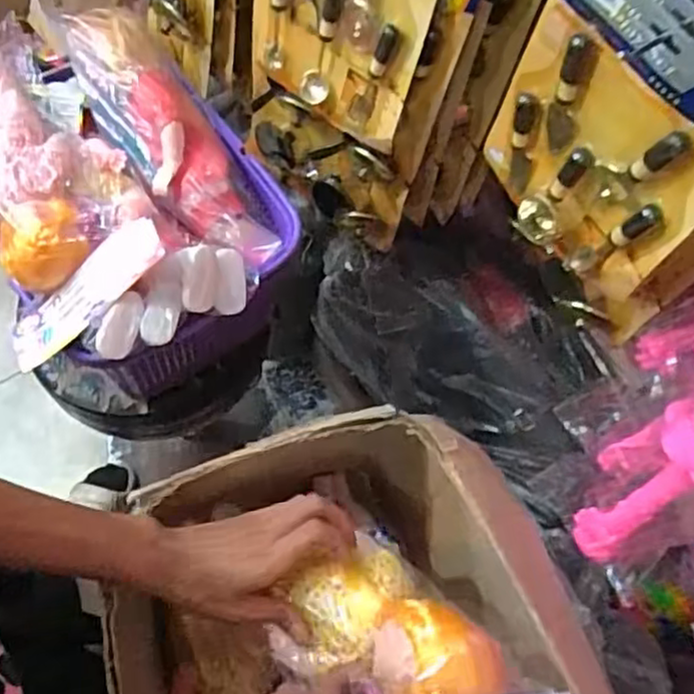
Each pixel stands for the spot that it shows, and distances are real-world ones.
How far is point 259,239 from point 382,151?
0.181 metres

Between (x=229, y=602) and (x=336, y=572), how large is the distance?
0.090 metres

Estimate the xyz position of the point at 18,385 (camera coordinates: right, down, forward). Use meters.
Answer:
(-0.813, 0.094, 1.650)

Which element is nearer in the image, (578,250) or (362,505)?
(578,250)

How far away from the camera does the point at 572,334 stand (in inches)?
45.07

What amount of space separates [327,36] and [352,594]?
1.806ft

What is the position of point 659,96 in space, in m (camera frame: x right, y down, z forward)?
(0.228, -0.184, 0.504)

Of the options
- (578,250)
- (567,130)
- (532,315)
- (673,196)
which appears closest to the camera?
(673,196)

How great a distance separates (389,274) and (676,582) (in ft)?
2.616

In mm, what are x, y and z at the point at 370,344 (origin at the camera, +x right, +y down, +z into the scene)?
(37, -5, 1154)

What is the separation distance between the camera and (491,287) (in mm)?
1185

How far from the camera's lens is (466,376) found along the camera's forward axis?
42.11 inches

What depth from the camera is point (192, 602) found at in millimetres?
540

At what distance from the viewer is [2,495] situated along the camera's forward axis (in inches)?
18.63

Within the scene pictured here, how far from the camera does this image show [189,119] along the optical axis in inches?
29.39

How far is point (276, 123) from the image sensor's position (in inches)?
36.59

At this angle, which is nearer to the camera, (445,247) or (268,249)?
(268,249)

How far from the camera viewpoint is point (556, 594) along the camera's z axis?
66.9 cm

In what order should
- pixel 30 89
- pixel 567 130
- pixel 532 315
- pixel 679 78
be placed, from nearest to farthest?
pixel 679 78 → pixel 567 130 → pixel 30 89 → pixel 532 315

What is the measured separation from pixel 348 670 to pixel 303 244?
82.6cm

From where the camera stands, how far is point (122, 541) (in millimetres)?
510

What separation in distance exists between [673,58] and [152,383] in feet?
2.142

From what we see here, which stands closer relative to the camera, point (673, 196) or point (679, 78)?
point (679, 78)
